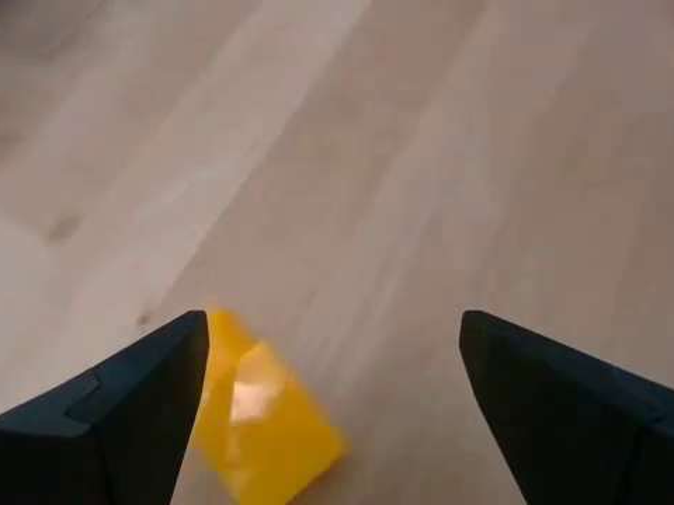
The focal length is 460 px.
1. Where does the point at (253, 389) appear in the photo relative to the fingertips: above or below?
Below
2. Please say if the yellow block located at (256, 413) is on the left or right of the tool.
Left
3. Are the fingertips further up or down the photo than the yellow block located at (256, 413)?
Up
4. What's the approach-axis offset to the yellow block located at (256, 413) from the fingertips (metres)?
Approximately 0.011 m
